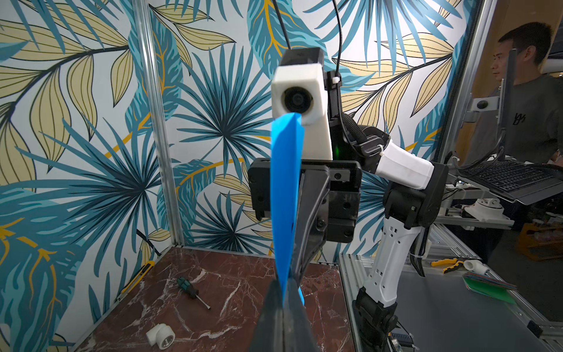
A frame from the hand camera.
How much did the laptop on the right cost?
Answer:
The photo can't tell me its price.
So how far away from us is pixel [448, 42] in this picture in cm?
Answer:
around 59 cm
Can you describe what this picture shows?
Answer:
A gripper holds something bright blue in front of a white and black robot arm, in a workspace with leafy patterned walls and a dark red marbled surface, while a person stands on the right near a laptop.
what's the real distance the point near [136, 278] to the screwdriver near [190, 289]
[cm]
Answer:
around 22 cm
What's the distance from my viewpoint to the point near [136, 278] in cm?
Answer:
around 70 cm
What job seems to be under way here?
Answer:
Handling a blue item with robot grippers.
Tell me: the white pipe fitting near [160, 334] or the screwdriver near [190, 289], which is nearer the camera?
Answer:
the white pipe fitting
